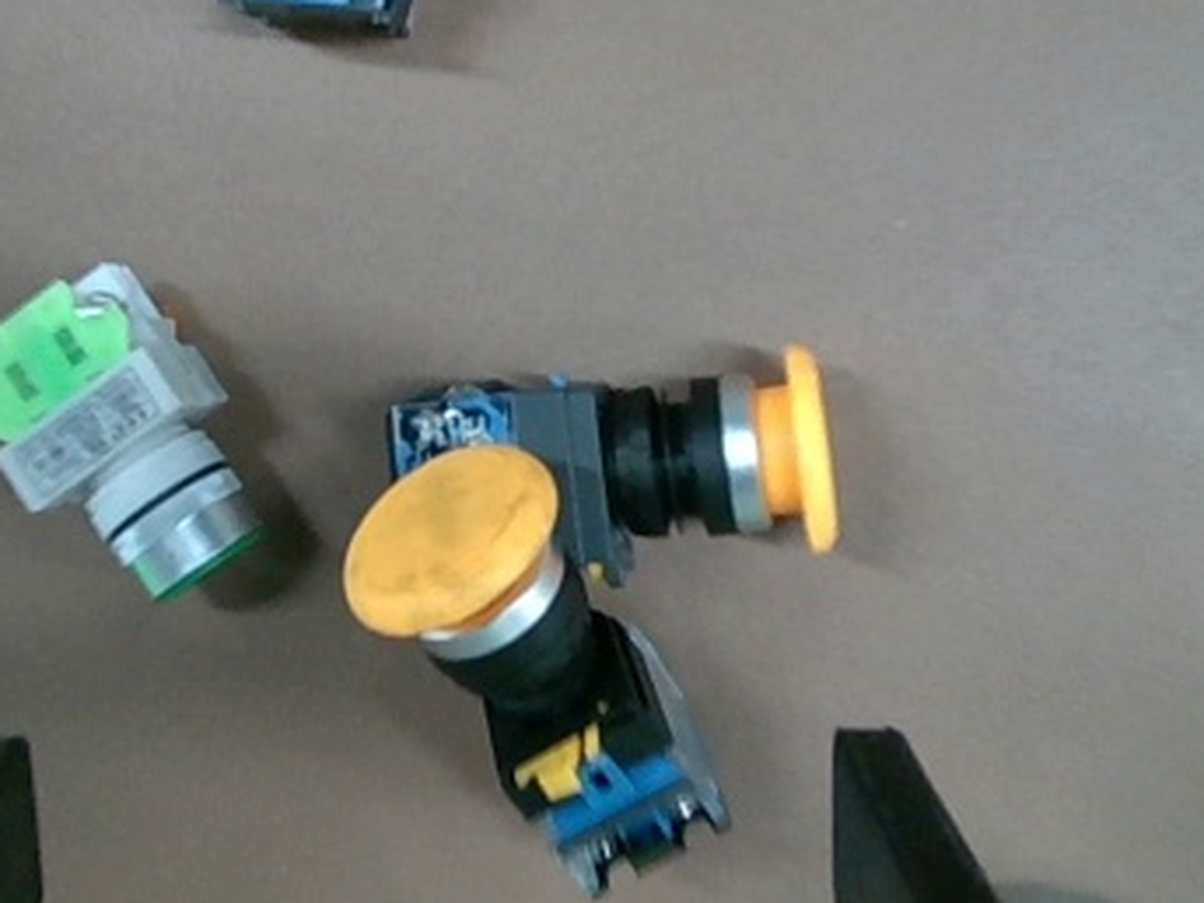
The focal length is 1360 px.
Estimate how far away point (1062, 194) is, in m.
0.27
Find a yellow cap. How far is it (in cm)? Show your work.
Position in the image: (453, 540)
Edge pixels: (367, 626), (533, 460)
Size in the image = √((533 - 367)² + (626 - 460)²) = 235 px
Physical size ≈ 3.7 cm
Distance = focal length · physical size / size in the image = 1360 · 3.7 / 235 = 21.4 cm
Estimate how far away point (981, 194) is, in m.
0.27
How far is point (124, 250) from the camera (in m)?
0.29
